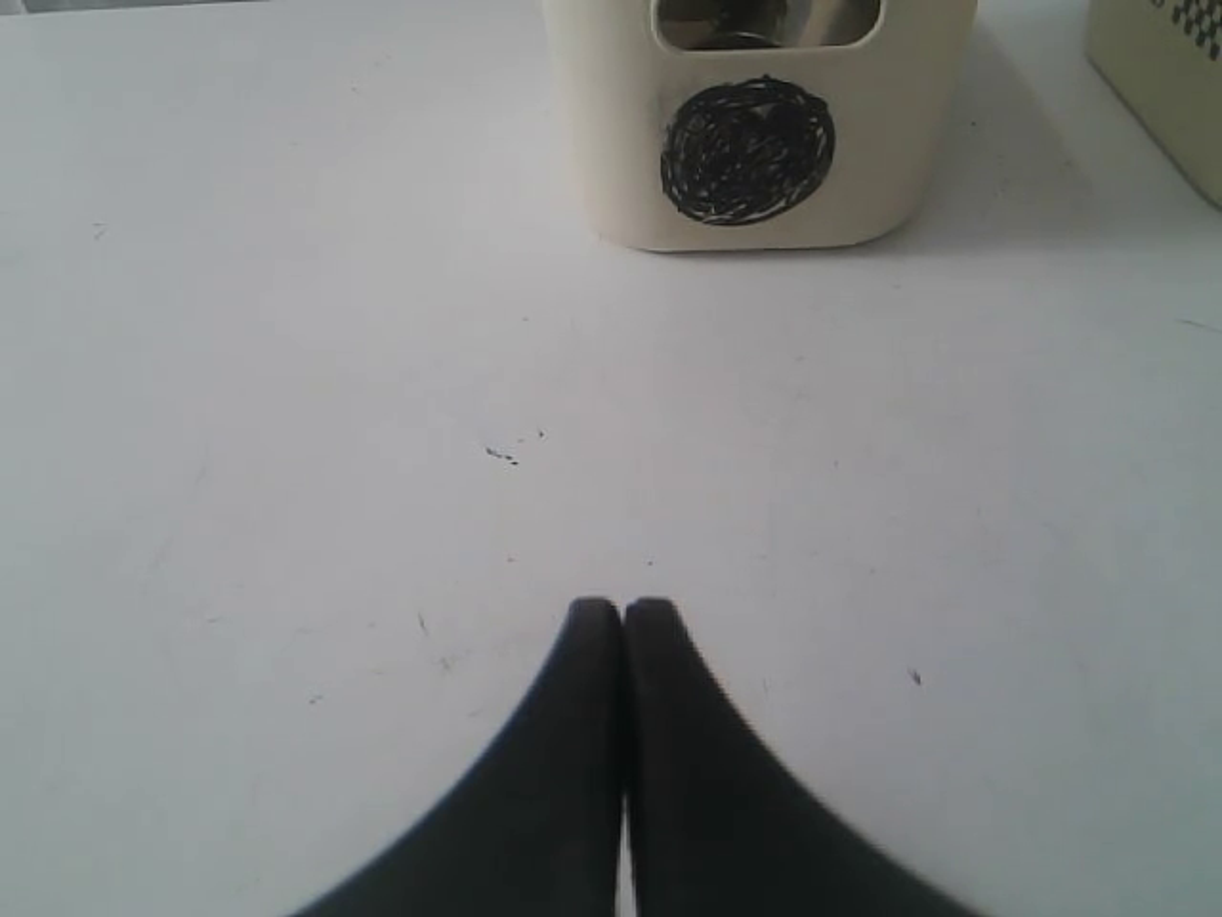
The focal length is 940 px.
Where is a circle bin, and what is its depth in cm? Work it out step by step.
Position in the image: (736, 123)
Endpoints: (568, 125), (940, 125)
Size in pixels = 940 - 568 = 372 px
True size ≈ 14.2 cm
Distance from the camera = focal length · true size / size in pixels = 940 · 14.2 / 372 = 35.9 cm
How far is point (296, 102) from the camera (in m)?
0.53
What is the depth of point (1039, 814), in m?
0.22
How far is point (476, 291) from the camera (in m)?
0.39
